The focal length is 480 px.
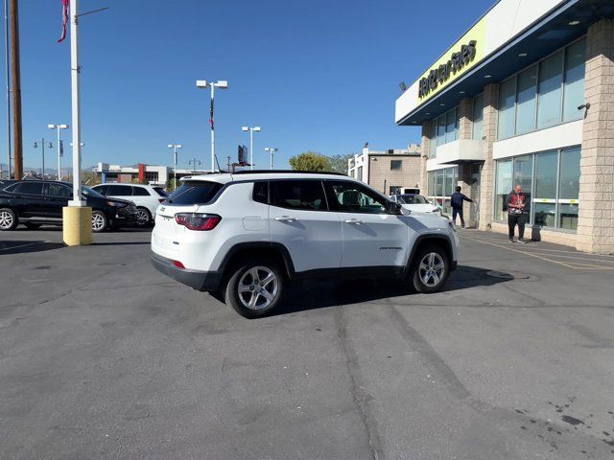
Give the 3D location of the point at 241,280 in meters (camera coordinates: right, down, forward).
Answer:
(-0.79, 0.60, 5.78)

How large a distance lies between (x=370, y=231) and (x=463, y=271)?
12.1 ft

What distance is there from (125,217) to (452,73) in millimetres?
13364

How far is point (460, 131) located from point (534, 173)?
6756mm

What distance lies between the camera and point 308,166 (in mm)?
68625

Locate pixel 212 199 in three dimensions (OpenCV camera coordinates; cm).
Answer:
(-110, -35, 563)

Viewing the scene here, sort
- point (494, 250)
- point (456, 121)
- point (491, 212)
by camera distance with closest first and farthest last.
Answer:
point (494, 250)
point (491, 212)
point (456, 121)

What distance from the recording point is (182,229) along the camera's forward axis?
221 inches

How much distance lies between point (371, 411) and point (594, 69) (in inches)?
480

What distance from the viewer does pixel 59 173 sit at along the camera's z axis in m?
61.8

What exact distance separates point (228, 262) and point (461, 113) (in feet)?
61.5

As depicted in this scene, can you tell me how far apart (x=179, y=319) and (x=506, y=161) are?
15.3 m

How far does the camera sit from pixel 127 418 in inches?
133

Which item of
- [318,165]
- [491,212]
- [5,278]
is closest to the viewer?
[5,278]

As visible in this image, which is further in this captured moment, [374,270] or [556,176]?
[556,176]

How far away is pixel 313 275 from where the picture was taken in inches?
244

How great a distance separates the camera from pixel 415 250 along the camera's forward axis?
7.00 m

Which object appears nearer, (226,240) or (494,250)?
(226,240)

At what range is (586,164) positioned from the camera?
1237 centimetres

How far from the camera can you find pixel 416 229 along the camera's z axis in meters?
6.95

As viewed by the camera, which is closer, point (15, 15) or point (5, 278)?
point (5, 278)

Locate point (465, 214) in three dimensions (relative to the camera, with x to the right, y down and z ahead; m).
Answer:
(7.16, -0.71, 21.80)

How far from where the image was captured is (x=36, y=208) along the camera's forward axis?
590 inches
